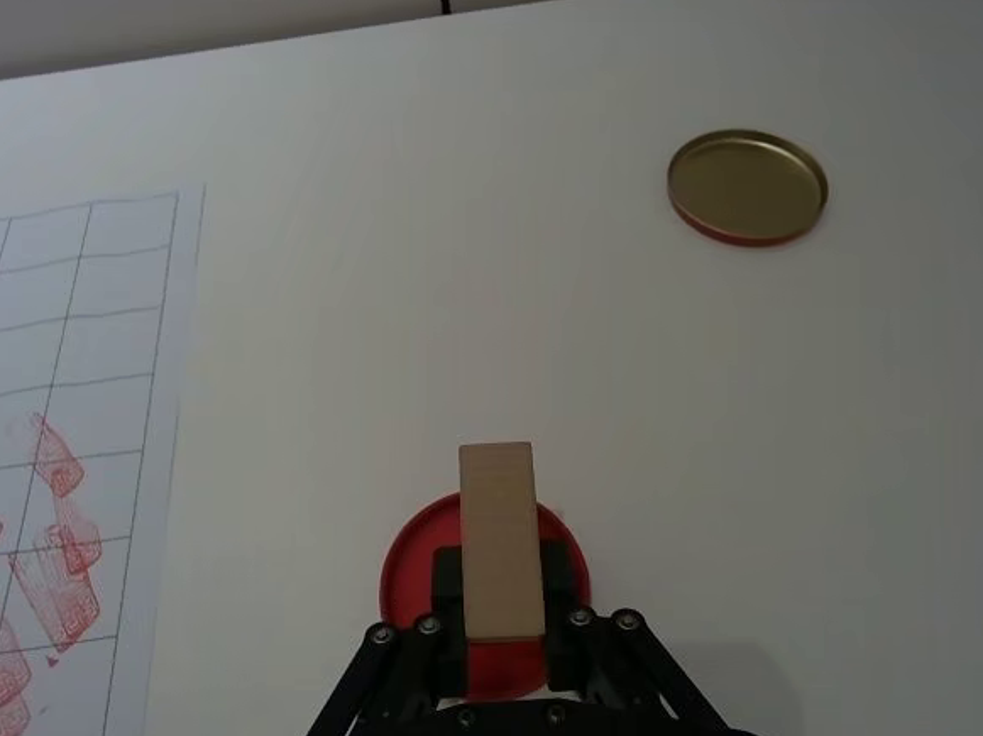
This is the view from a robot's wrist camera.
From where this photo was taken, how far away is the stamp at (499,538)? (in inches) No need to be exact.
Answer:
about 6 in
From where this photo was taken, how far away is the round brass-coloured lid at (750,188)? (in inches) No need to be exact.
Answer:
about 12 in
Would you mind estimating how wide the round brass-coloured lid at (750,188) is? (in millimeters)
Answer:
about 68 mm
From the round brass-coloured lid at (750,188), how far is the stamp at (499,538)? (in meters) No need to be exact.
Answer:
about 0.22 m
